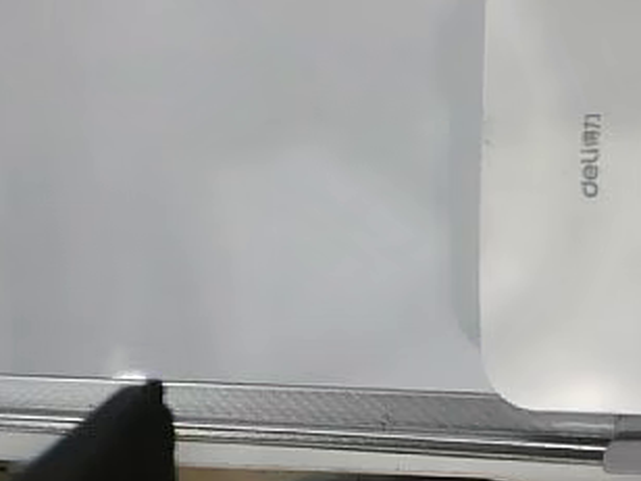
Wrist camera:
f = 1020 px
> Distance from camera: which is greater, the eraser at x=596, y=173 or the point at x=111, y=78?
That's the point at x=111, y=78.
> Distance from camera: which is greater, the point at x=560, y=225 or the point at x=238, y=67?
That's the point at x=238, y=67.
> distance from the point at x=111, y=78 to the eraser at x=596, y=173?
Straight line: 179mm.
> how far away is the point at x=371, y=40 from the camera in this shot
About 328mm.
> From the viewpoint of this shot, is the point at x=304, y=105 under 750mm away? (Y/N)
Y.
